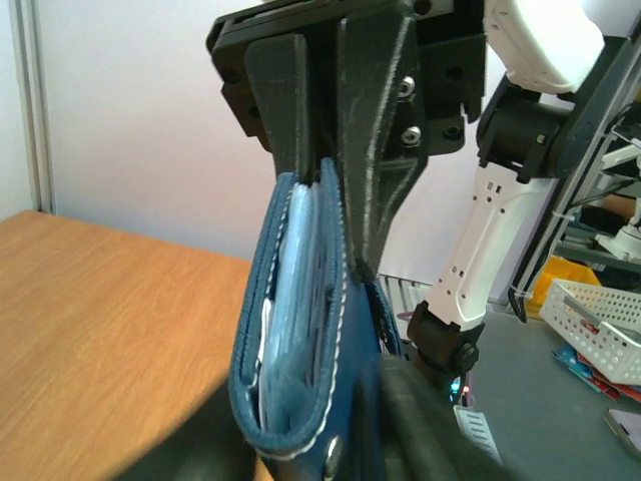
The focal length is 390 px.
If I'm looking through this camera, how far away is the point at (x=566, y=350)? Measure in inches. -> approx. 28 inches
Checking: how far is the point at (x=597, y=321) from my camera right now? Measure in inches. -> approx. 26 inches
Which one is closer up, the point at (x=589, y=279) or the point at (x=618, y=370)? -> the point at (x=618, y=370)
